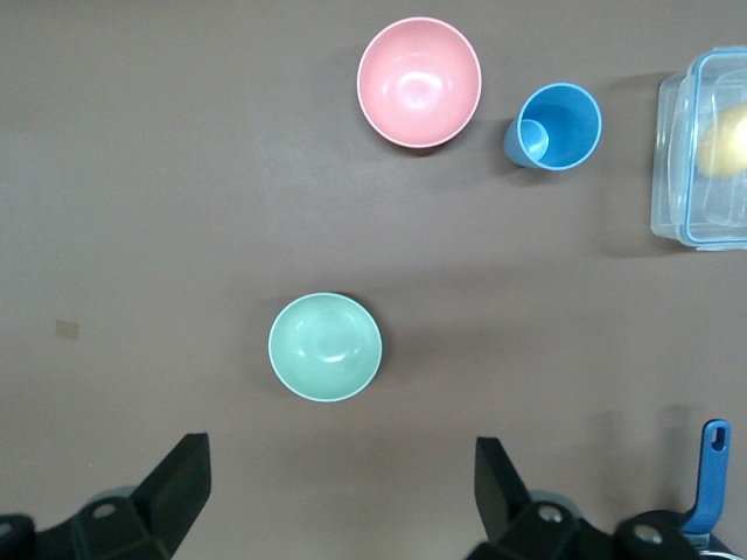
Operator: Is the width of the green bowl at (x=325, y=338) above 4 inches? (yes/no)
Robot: yes
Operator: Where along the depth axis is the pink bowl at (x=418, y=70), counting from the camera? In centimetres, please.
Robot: The camera is separated from the pink bowl at (x=418, y=70) by 52.4 centimetres.
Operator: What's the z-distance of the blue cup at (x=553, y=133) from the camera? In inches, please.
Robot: Looking through the camera, the blue cup at (x=553, y=133) is about 20.9 inches away.
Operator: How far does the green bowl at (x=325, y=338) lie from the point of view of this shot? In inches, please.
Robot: From where the picture was taken, the green bowl at (x=325, y=338) is about 23.0 inches away.
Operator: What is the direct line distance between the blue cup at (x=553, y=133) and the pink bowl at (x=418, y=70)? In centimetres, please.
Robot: Measured in 3D, the distance from the blue cup at (x=553, y=133) to the pink bowl at (x=418, y=70) is 17.6 centimetres.
